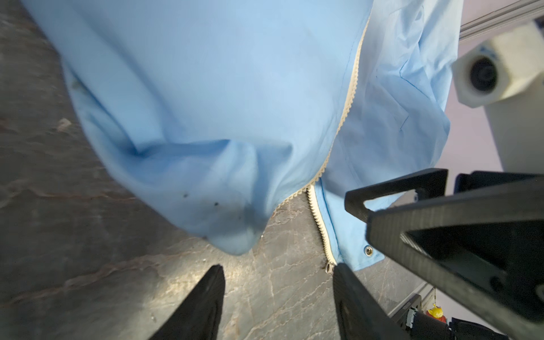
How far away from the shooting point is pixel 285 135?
0.093 metres

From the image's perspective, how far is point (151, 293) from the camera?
0.108 meters

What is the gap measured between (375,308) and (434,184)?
0.117m

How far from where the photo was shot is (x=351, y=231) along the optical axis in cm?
22.1

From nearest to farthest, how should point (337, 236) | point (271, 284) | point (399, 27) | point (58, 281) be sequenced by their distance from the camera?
point (58, 281), point (271, 284), point (337, 236), point (399, 27)

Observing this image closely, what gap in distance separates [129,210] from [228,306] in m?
0.092

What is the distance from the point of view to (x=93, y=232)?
0.093 meters

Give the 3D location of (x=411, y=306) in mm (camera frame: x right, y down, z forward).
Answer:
(289, 277, 407)

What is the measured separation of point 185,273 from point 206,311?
0.058 metres

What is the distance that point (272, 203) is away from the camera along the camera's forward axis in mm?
94

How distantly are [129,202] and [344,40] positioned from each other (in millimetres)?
158

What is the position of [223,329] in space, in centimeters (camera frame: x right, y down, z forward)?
(-3.7, 10.7, 13.5)

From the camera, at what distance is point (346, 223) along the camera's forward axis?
21.6cm

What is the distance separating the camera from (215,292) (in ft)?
0.269

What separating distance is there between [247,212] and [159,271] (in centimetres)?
7.1

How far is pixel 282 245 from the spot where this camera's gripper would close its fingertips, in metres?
0.083

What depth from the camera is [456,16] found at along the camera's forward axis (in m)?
0.283

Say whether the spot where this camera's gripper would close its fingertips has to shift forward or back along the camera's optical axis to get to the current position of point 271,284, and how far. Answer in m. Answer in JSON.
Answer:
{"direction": "forward", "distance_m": 0.071}

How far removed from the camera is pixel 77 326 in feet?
0.291

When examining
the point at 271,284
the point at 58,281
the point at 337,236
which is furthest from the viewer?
the point at 337,236

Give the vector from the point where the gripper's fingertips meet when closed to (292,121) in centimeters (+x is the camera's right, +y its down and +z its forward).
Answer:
(1.0, -7.3, 0.2)

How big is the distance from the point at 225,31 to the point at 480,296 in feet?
0.494

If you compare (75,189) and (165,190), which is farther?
(75,189)

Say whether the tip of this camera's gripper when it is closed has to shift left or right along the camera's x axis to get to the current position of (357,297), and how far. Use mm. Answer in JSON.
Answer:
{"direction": "right", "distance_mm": 31}

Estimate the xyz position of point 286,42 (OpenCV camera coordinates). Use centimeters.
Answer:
(0.6, -6.0, 9.8)

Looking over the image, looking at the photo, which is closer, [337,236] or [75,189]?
[75,189]

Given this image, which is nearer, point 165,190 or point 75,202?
point 165,190
